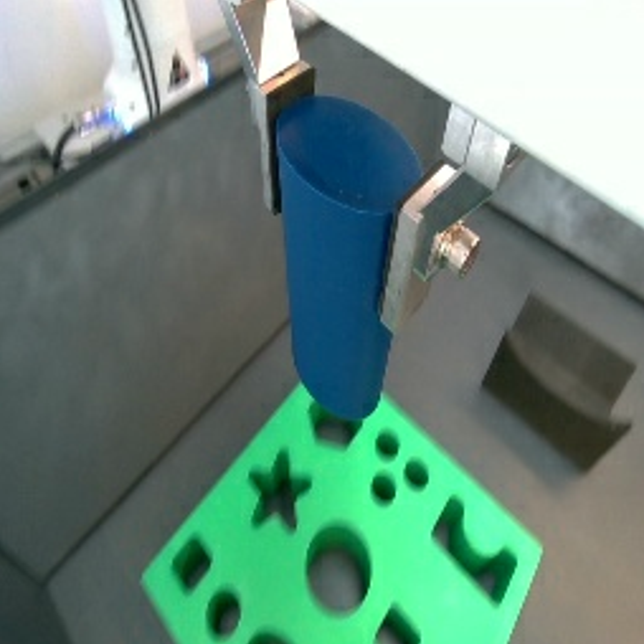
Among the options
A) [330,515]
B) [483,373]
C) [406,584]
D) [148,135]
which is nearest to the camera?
[406,584]

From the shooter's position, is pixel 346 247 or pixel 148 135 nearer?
pixel 346 247

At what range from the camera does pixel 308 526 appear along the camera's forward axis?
0.329m

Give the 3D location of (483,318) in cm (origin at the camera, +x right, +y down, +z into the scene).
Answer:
(20.3, -0.4, 50.4)

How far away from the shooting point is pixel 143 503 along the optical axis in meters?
0.383

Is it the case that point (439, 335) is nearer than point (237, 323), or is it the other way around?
point (237, 323)

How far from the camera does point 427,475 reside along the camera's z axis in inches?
14.07

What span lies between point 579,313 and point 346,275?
0.493 meters

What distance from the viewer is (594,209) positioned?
537 millimetres

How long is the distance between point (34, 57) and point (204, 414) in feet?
2.147

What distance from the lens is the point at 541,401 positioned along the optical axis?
0.405m

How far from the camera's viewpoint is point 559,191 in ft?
1.825

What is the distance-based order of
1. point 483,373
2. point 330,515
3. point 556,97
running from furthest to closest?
point 483,373, point 330,515, point 556,97

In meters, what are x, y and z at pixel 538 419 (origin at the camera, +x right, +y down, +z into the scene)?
(0.228, 0.077, 0.419)

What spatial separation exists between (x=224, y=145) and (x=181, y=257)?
4.24 inches

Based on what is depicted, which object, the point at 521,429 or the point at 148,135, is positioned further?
the point at 521,429

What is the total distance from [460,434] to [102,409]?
36.2 centimetres

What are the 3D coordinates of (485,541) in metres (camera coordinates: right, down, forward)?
(0.134, 0.135, 0.325)

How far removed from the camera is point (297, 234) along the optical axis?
13.7 cm

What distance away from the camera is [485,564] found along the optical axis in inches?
13.23

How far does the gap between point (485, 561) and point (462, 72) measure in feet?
1.107

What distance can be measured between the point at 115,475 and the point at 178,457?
6.0cm

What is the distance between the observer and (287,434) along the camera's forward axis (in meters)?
0.367
